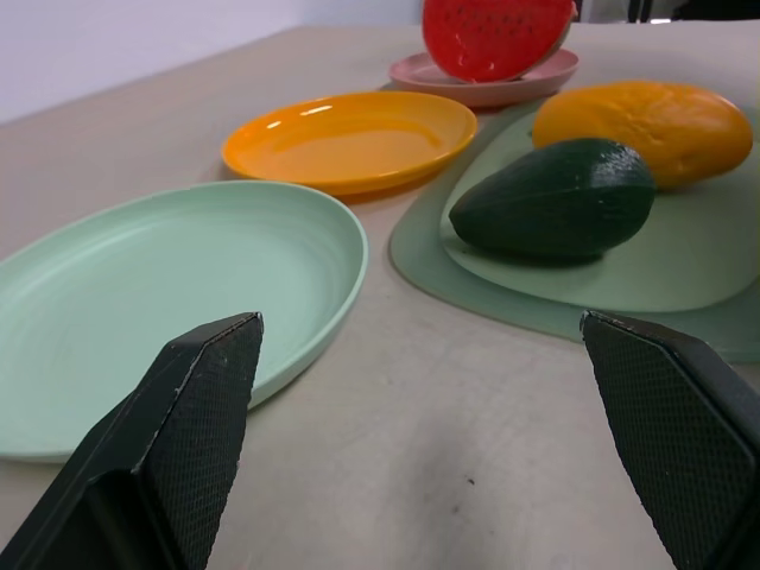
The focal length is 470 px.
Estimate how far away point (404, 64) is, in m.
0.501
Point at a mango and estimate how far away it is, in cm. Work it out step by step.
Location: (690, 135)
Edges: (554, 96), (743, 159)
Apparent size = sqrt((743 - 554)^2 + (159 - 96)^2) = 199 px
Real size ≈ 10.2 cm
Distance from the camera = focal length * real size / apparent size = 470 * 10.2 / 199 = 24.1 cm
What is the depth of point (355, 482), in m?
0.150
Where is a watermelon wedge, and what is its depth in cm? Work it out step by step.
Location: (479, 40)
Edges: (424, 40), (562, 40)
Apparent size = 562 - 424 = 138 px
Real size ≈ 13.5 cm
Distance from the camera = focal length * real size / apparent size = 470 * 13.5 / 138 = 46.0 cm
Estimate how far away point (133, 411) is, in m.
0.063
